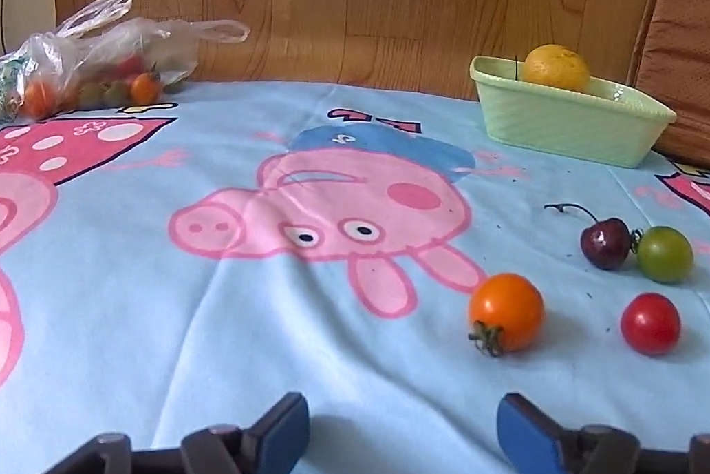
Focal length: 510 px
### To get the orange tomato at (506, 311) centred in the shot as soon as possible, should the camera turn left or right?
right

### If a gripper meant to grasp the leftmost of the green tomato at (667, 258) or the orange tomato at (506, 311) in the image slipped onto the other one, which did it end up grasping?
the green tomato

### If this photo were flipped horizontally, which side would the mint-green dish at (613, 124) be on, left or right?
left

